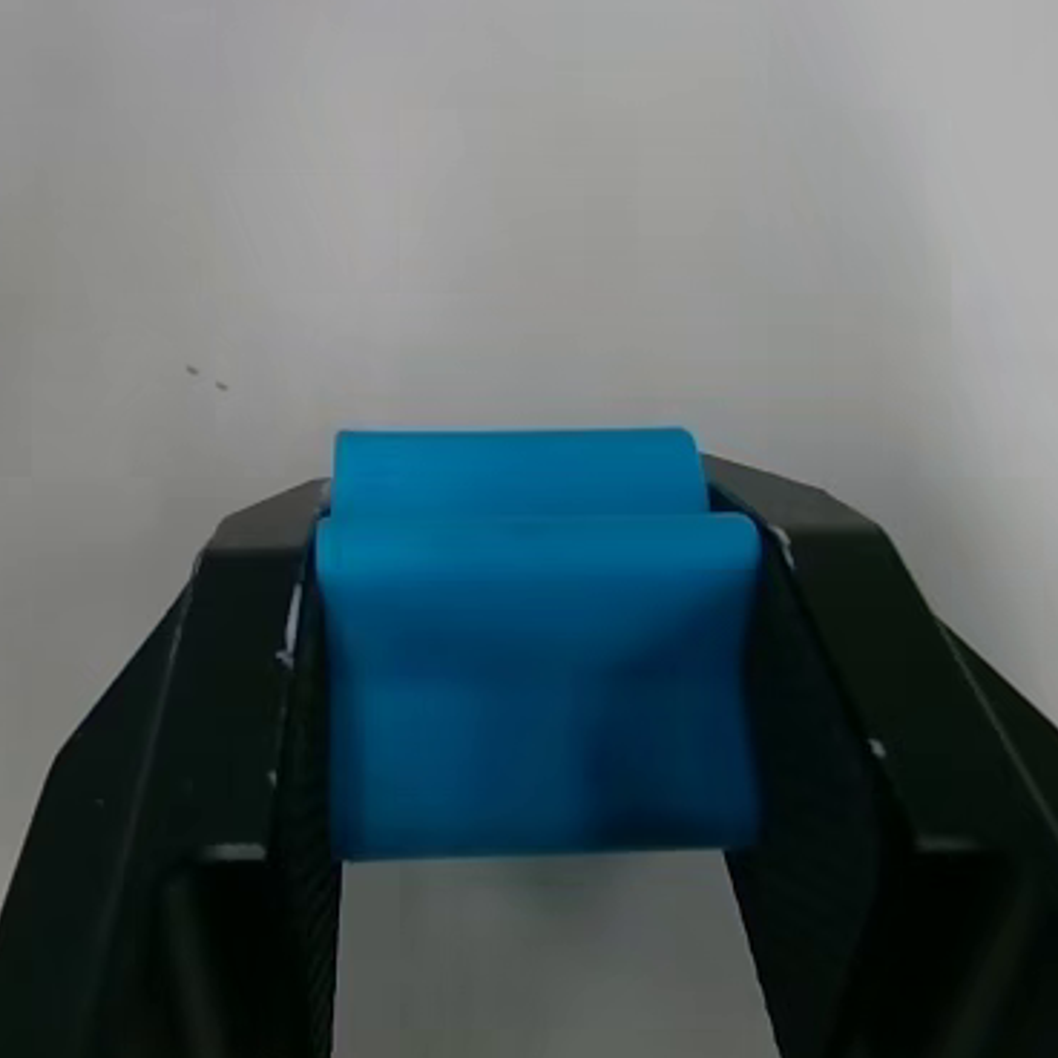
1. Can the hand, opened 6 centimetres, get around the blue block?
Yes
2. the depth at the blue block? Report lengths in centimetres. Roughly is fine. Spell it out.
Eight centimetres
